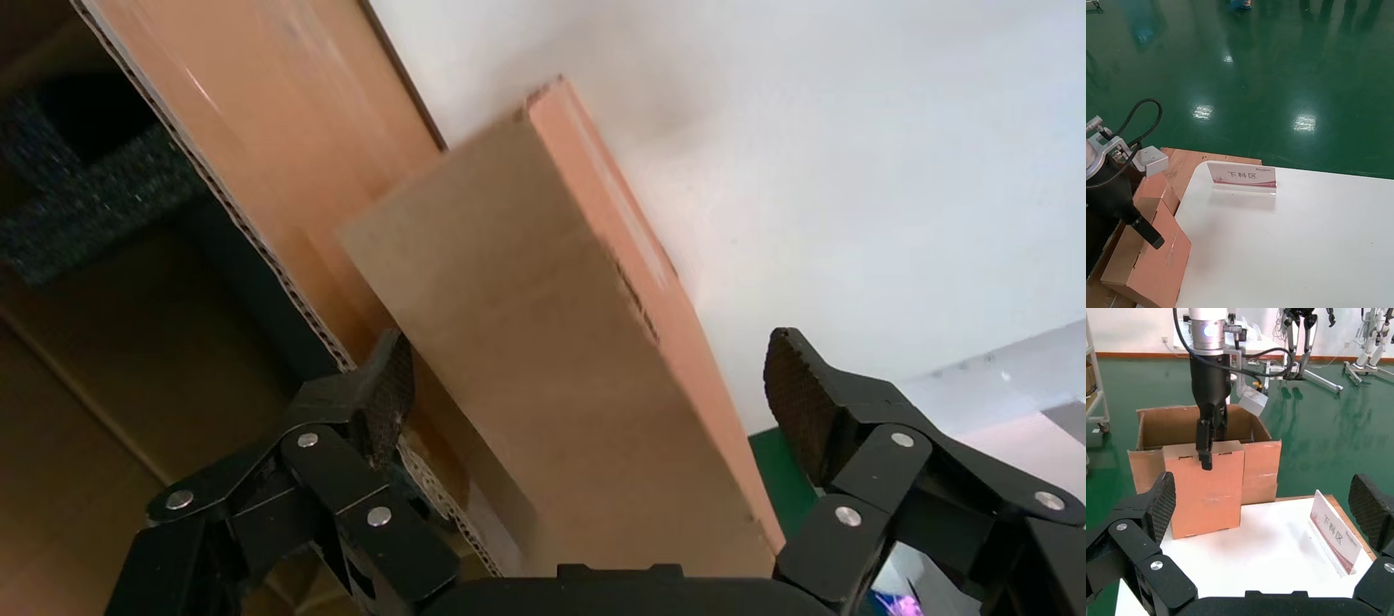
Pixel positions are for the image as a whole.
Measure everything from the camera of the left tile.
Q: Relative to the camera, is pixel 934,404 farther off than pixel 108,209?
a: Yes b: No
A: a
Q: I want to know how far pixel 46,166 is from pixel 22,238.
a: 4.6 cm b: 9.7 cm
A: a
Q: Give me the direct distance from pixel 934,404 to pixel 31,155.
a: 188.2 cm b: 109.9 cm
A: b
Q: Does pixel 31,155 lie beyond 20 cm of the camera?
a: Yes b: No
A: a
